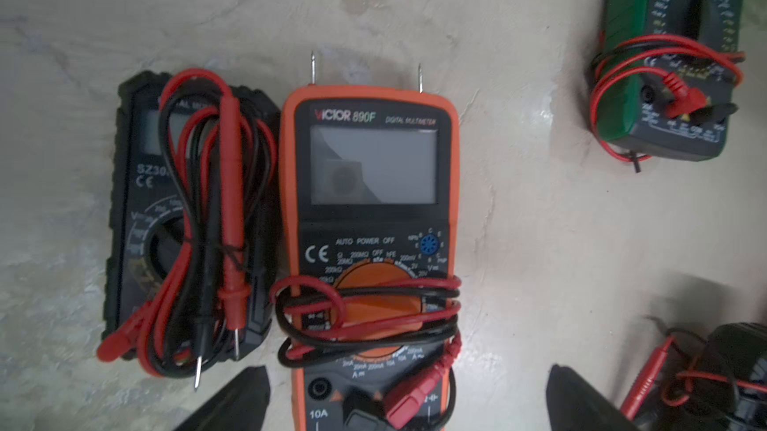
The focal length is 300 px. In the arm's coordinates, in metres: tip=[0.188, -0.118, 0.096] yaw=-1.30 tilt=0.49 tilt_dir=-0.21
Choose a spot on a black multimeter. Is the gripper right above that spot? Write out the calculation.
Black multimeter: at (159, 195)
Going straight down, the gripper lands at: (394, 337)
Gap right in the image ~ -0.097 m
Gap up in the image ~ 0.057 m
Image right, in the arm's axes = (cos(yaw), sin(yaw)) = (cos(-1.30), sin(-1.30)) = (0.267, -0.964)
Image up, in the arm's axes = (-sin(yaw), cos(yaw)) = (0.964, 0.267)
Move = gap right * image right + gap up * image up = -0.097 * (0.267, -0.964) + 0.057 * (0.964, 0.267) = (0.029, 0.109) m
Goal = tip + move = (0.188, -0.118) + (0.029, 0.109) = (0.217, -0.009) m
Length of the move = sqrt(0.029**2 + 0.109**2) = 0.113 m
Lined up (within 0.02 m)? 0.113 >= 0.02, so no
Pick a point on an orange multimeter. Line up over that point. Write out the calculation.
Orange multimeter: at (370, 273)
Going straight down, the gripper lands at: (394, 337)
Gap right in the image ~ -0.009 m
Gap up in the image ~ 0.025 m
Image right, in the arm's axes = (cos(yaw), sin(yaw)) = (cos(-1.30), sin(-1.30)) = (0.267, -0.964)
Image up, in the arm's axes = (-sin(yaw), cos(yaw)) = (0.964, 0.267)
Move = gap right * image right + gap up * image up = -0.009 * (0.267, -0.964) + 0.025 * (0.964, 0.267) = (0.022, 0.015) m
Goal = tip + move = (0.188, -0.118) + (0.022, 0.015) = (0.210, -0.103) m
Length of the move = sqrt(0.022**2 + 0.015**2) = 0.027 m
Already lined up (within 0.02 m)? 0.027 >= 0.02, so no
